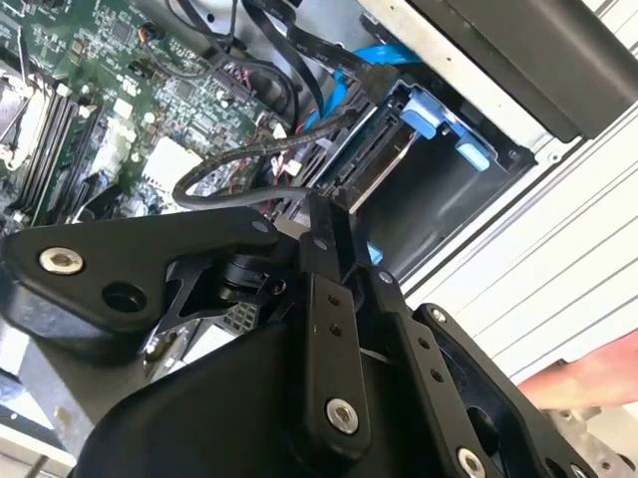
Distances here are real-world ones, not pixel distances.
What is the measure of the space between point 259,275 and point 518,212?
0.308 metres

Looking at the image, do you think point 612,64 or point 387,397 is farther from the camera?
point 612,64

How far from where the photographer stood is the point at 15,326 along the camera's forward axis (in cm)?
6.5

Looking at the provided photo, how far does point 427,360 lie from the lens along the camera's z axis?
87 millimetres

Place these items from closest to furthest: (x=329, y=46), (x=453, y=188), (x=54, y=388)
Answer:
1. (x=54, y=388)
2. (x=329, y=46)
3. (x=453, y=188)

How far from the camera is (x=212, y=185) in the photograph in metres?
0.332

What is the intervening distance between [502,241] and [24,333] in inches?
14.49

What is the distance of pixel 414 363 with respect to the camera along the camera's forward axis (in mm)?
84

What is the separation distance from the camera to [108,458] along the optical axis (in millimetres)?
52

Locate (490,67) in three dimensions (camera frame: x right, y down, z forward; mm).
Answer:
(66, -65, 149)

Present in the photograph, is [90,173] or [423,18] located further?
[90,173]

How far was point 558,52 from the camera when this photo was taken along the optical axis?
145 millimetres

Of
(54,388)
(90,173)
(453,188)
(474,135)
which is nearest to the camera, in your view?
(54,388)

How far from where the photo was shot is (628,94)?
15.0 centimetres

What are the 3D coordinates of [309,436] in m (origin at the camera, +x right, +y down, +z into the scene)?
(-0.001, 0.031, 0.060)

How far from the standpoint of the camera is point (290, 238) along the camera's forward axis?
0.120 metres

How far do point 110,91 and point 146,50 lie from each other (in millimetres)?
48

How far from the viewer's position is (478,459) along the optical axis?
0.068 m

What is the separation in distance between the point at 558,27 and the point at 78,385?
180mm

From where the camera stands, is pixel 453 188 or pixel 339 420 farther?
pixel 453 188

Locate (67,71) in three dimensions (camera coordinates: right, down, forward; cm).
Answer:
(-20.2, -13.4, 31.5)

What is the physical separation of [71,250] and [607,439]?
103.4cm

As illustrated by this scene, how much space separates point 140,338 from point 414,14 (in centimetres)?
14.1
